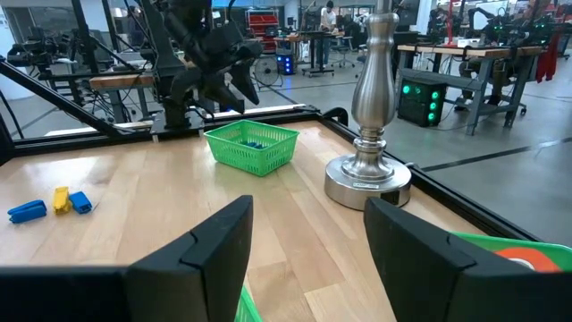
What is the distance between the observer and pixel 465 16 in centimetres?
277.0

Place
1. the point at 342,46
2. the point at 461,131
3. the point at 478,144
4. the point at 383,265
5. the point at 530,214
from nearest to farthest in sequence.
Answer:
the point at 383,265, the point at 530,214, the point at 478,144, the point at 461,131, the point at 342,46

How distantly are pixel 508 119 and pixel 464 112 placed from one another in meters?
0.533

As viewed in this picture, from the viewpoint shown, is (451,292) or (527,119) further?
(527,119)

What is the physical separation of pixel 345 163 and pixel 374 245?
1.165ft

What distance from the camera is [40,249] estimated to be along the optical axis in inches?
13.53

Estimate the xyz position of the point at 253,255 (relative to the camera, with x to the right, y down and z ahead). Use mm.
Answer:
(-36, 105, 327)

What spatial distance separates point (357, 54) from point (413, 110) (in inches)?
102.91

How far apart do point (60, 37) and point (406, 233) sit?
7.754 feet

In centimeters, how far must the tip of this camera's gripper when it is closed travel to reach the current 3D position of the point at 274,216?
29.2

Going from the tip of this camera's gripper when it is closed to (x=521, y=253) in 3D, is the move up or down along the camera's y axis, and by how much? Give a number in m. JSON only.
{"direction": "down", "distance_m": 0.057}

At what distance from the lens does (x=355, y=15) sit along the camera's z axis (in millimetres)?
4547

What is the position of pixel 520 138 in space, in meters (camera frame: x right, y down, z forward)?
(2.236, -0.225, 2.733)

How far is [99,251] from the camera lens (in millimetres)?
339

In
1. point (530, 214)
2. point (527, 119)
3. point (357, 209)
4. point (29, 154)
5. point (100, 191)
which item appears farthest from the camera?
point (527, 119)

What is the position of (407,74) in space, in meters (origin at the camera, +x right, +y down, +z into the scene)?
(1.357, -0.964, 3.203)

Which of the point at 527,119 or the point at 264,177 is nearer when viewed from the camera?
the point at 264,177

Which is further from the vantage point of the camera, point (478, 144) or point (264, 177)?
point (478, 144)

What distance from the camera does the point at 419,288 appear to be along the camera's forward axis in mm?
72

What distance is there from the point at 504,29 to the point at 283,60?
2.902 metres

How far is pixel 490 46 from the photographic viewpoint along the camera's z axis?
2.323 metres

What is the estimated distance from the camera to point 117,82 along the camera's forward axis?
1.714 meters

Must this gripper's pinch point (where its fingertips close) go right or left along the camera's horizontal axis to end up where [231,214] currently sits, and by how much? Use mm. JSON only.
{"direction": "left", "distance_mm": 27}

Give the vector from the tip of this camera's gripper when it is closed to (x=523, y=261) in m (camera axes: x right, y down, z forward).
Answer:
(0.181, 0.062, 0.122)

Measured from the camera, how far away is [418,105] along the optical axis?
3.062 m

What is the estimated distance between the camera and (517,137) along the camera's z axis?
2735 millimetres

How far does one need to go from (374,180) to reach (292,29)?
15.069ft
